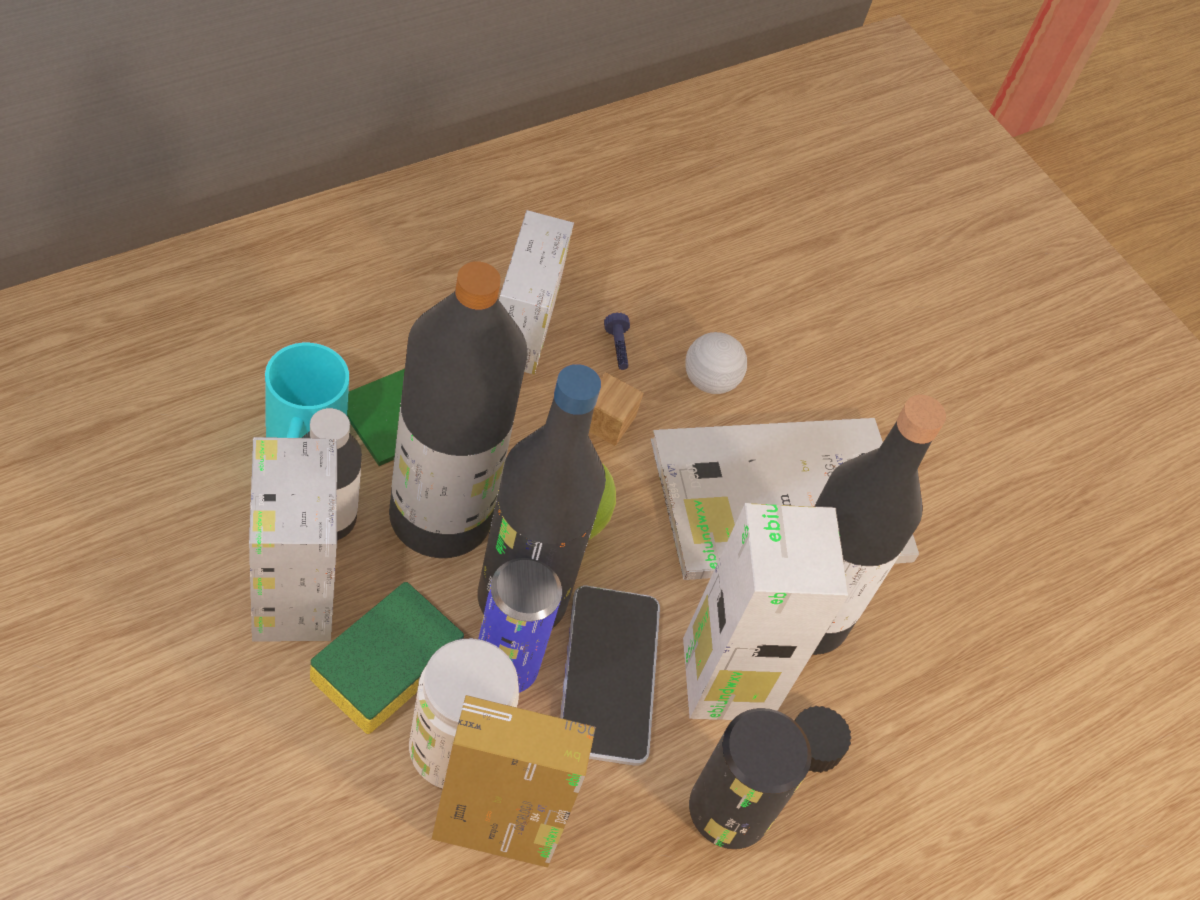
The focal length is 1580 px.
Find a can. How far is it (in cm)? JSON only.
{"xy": [749, 778], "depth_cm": 111.8}
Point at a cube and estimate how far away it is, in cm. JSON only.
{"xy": [614, 409], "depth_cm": 138.3}
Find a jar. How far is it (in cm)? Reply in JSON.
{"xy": [446, 697], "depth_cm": 111.2}
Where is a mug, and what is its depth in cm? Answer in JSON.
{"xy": [303, 386], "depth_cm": 134.6}
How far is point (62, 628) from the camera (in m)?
1.225
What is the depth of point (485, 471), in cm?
122.3
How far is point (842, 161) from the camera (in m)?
1.665
